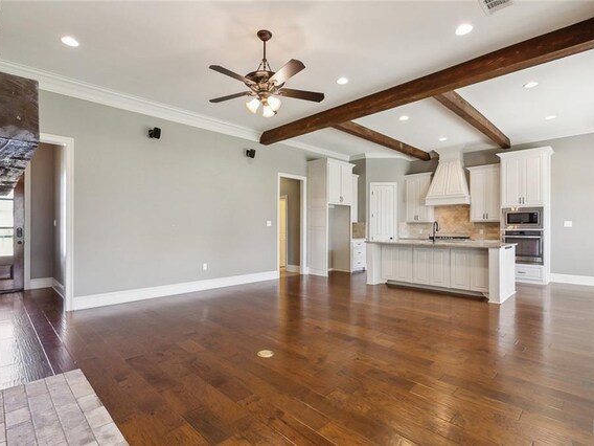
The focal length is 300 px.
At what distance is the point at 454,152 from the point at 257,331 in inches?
257

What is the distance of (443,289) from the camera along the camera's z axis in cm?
558

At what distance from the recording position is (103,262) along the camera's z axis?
458cm

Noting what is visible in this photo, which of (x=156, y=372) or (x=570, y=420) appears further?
(x=156, y=372)

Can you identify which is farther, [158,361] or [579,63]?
[579,63]

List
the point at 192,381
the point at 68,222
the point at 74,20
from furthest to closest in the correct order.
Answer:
the point at 68,222
the point at 74,20
the point at 192,381

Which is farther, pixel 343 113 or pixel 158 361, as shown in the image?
pixel 343 113

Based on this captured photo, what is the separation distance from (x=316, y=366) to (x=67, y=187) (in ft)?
13.5

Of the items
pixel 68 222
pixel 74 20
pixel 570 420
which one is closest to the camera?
pixel 570 420

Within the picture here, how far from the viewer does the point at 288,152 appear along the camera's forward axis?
7.13 meters

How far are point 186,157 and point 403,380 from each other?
478 cm

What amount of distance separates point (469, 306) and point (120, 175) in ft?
18.6

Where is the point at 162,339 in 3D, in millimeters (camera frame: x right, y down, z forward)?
(-1423, 1240, 3274)

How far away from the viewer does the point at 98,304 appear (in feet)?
14.9

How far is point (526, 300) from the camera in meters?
4.79

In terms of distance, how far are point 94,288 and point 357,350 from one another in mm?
3867

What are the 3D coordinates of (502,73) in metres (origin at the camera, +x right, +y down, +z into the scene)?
(2.34, -1.69, 3.40)

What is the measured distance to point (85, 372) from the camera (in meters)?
2.56

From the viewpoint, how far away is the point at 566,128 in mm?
5996

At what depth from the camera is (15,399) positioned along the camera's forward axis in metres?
2.17

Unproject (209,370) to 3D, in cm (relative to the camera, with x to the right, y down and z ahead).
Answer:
(-73, 124, 259)

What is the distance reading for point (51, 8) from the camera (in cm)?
280

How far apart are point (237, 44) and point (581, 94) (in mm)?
5009
